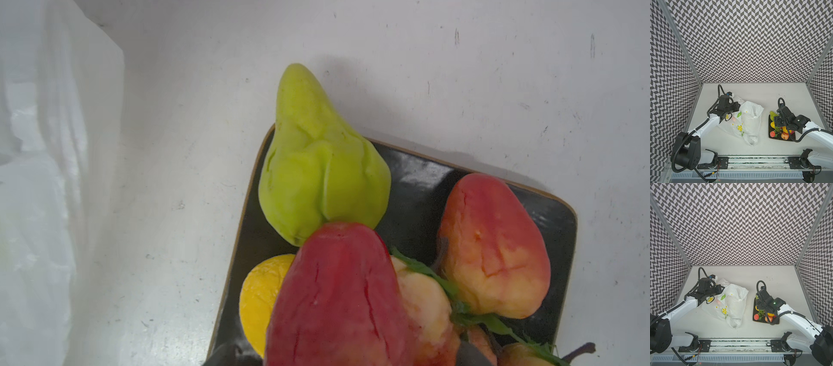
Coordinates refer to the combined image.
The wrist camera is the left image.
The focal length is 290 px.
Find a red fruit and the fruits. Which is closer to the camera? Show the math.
Red fruit: at (337, 330), depth ≈ 8.7 cm
Fruits: at (492, 249), depth ≈ 14.5 cm
Comparison: 8.7 < 14.5
Closer to the camera: red fruit
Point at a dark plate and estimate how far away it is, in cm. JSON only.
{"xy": [415, 191], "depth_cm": 18.3}
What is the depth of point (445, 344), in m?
0.131
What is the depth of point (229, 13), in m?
0.204
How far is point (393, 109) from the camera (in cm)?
20.0
